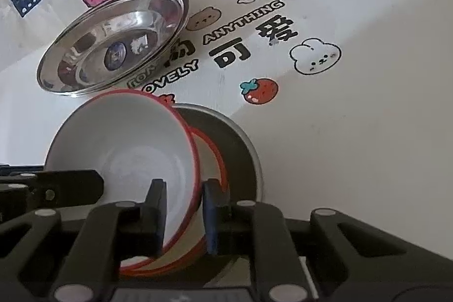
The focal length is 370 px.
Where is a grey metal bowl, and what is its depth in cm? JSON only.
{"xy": [123, 39], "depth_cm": 39.3}
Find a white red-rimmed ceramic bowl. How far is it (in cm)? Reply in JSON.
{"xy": [123, 134], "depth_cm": 18.2}
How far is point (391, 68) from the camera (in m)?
0.242
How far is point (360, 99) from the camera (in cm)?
23.7
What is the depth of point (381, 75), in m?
0.242
